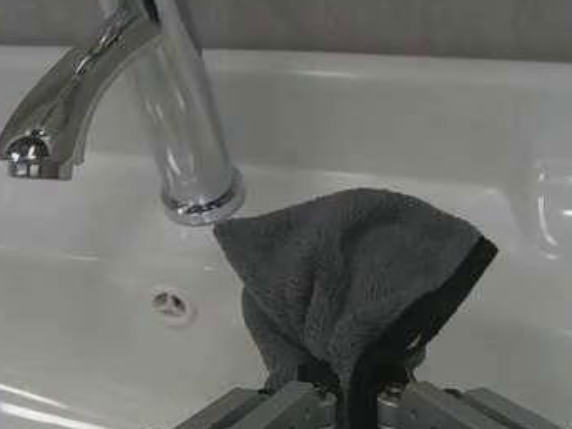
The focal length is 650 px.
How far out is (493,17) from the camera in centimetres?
33.7

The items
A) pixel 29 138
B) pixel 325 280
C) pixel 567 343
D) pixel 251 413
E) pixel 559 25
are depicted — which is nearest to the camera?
pixel 251 413

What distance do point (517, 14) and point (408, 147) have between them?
0.089 metres

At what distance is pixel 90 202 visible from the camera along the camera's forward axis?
0.397 metres

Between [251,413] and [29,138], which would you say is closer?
[251,413]

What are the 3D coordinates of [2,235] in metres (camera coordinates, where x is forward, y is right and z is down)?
(0.387, -0.165, 0.012)

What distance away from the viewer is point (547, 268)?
31.2 cm

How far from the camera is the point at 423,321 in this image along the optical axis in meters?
0.186

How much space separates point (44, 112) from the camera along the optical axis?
240 mm

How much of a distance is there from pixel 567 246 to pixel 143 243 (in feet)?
0.733

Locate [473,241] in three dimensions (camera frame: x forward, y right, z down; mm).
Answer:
(202, 59, 9)

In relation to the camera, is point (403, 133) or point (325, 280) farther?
point (403, 133)

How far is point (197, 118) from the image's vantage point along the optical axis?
1.090 feet

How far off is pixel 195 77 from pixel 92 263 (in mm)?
120

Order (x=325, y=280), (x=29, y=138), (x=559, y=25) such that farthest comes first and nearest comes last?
(x=559, y=25), (x=29, y=138), (x=325, y=280)

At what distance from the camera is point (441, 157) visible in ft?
1.177

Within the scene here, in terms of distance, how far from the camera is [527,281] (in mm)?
311

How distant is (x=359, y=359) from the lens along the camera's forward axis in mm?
178

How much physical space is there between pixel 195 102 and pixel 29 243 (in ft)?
0.446

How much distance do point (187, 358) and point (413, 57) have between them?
0.684ft

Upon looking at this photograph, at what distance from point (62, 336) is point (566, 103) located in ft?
1.016

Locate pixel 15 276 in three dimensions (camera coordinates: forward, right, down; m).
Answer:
(0.382, -0.156, 0.036)
